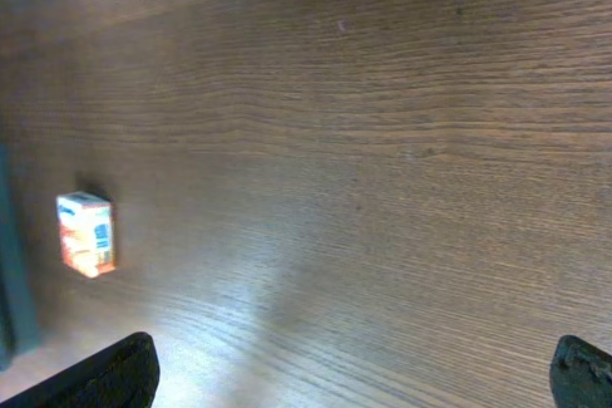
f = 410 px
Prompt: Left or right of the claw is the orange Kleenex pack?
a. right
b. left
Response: b.

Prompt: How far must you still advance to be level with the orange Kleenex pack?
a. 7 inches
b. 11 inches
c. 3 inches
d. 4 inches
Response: b.

